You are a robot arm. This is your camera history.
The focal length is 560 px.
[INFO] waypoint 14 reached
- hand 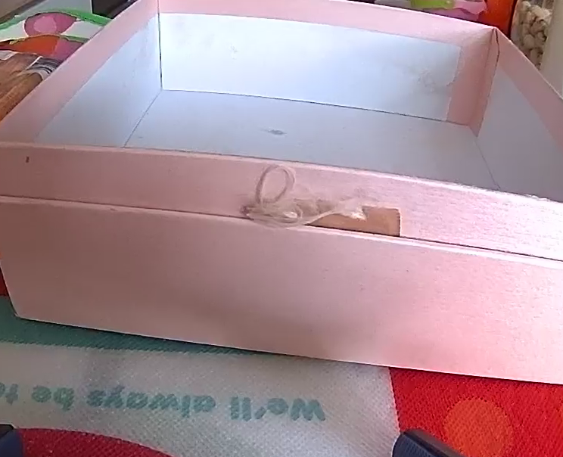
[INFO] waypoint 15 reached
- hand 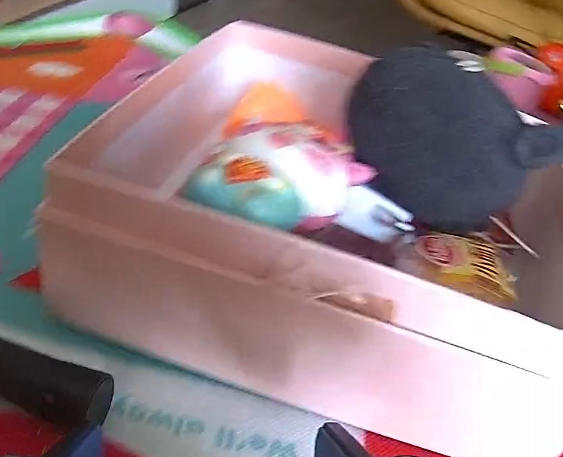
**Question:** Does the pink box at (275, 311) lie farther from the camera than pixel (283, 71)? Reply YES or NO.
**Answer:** NO

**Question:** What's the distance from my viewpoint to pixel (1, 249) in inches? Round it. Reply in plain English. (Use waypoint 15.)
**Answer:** I'd say 9 inches.

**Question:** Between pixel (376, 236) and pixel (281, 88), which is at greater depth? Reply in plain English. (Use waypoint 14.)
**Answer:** My answer is pixel (281, 88).

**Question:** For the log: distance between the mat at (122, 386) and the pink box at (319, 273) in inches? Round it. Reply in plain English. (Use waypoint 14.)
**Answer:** Around 3 inches.

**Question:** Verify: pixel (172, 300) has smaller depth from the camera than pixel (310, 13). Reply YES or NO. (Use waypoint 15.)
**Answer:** YES

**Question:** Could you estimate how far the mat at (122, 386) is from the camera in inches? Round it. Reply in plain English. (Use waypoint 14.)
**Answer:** I'd estimate 6 inches.

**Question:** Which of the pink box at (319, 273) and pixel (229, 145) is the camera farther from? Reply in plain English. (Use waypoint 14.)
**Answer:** Pixel (229, 145) is deeper.

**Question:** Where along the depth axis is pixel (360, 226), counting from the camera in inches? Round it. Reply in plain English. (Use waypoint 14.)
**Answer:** That's 6 inches.

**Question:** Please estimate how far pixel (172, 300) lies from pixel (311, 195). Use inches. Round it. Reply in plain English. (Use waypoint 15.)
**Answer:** ~2 inches

